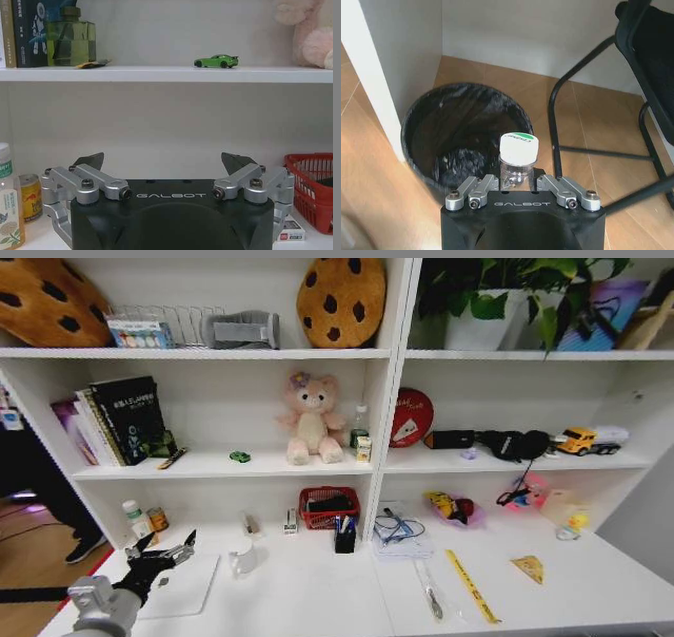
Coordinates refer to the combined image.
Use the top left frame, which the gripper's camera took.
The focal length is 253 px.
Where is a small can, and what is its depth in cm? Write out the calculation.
Location: (29, 197)
Endpoints: (29, 174), (33, 219)
Span in pixels = √((33 − 29)² + (219 − 174)²) = 45 px
Physical span ≈ 10.1 cm
Distance = focal length × physical span ÷ span in pixels = 253 × 10.1 ÷ 45 = 56.8 cm
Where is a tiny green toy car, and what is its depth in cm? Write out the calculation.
Location: (218, 60)
Endpoints: (193, 61), (238, 61)
Span in pixels = 238 − 193 = 45 px
Physical span ≈ 8.3 cm
Distance = focal length × physical span ÷ span in pixels = 253 × 8.3 ÷ 45 = 46.7 cm
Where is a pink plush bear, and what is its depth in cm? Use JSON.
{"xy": [319, 3], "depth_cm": 50.5}
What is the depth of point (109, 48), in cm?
62.7
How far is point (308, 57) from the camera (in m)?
0.477
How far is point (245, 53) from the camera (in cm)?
62.2
